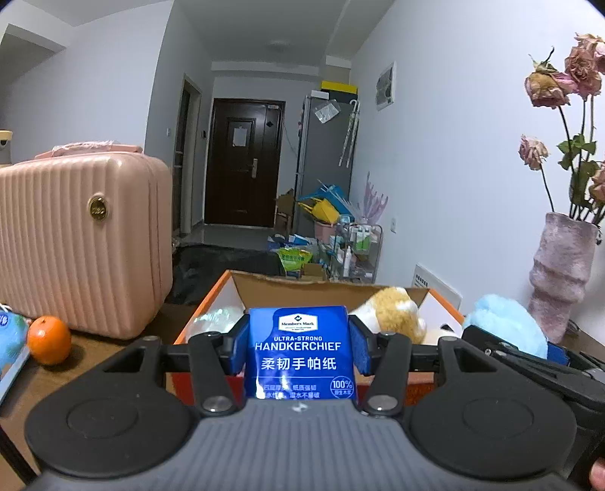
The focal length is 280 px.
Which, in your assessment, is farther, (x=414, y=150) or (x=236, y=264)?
(x=414, y=150)

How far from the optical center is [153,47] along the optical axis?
184.6 centimetres

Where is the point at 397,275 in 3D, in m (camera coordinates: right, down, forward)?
(0.580, 0.141, 1.633)

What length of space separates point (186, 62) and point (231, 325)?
3545 mm

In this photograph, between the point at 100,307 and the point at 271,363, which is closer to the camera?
the point at 271,363

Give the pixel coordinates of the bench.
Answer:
(110, 349)

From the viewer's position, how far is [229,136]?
4.253m

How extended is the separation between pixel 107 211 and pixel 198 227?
436.5cm

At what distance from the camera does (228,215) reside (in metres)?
4.636

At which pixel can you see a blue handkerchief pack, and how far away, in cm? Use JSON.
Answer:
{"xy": [299, 355], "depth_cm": 11.9}

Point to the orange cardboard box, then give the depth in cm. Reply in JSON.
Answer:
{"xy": [441, 302], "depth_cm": 38.7}

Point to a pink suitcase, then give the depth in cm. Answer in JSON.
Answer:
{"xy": [79, 242], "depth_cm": 25.4}

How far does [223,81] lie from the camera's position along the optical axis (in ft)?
12.835

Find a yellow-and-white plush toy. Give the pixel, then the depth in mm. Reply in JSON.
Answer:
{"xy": [393, 314], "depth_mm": 307}

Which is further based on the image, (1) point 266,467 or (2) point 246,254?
(2) point 246,254

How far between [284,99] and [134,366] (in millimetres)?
4783

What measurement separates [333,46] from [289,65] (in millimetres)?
1223

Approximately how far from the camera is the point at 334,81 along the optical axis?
10.323 ft

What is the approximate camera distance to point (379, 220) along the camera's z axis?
201.3cm

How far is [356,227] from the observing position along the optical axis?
187.1 centimetres

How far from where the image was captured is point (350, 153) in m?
2.787

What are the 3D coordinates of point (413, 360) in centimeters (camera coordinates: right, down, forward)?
(4.2, 4.0, 9.5)
